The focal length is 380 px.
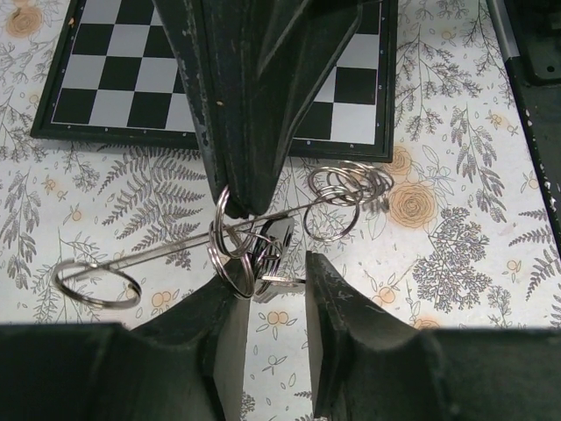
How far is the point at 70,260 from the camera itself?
323 mm

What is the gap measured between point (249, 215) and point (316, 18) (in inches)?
2.60

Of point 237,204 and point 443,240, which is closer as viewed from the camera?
point 237,204

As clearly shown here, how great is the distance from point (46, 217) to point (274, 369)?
1.084 ft

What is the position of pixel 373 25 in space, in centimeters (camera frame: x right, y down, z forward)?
(8.5, -16.7, 33.9)

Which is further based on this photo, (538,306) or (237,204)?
(538,306)

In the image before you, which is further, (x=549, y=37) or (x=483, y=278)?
(x=549, y=37)

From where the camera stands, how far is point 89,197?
0.339 metres

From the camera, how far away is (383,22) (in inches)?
13.37

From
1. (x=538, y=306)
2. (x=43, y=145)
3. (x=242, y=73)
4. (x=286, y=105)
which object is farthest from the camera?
(x=43, y=145)

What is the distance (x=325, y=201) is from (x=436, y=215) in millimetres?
93

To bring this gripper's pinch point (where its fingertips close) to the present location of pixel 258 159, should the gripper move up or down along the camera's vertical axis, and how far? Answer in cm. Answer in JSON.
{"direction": "up", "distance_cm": 3.4}

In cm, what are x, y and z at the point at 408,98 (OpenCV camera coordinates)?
(11.6, -10.1, 34.0)

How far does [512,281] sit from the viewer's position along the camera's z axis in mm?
290

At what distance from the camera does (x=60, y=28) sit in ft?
1.294

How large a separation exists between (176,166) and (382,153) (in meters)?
0.180

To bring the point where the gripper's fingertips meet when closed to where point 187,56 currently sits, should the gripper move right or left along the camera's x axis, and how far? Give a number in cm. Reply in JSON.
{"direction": "left", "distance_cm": 2.3}

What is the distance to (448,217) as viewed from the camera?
1.008ft

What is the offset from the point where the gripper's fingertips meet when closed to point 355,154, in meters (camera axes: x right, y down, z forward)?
(0.060, -0.066, 0.159)

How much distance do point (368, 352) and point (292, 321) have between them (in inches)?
1.97

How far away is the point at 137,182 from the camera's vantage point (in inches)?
13.36

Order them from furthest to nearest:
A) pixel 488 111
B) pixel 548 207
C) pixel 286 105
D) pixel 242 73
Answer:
pixel 488 111
pixel 548 207
pixel 286 105
pixel 242 73

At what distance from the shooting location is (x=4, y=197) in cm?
34.7

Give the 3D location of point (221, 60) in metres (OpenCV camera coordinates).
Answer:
(-0.014, -0.035, 0.088)

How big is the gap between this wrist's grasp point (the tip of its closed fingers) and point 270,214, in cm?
17.3

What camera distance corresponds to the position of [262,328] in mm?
76

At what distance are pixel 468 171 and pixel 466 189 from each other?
0.017 m
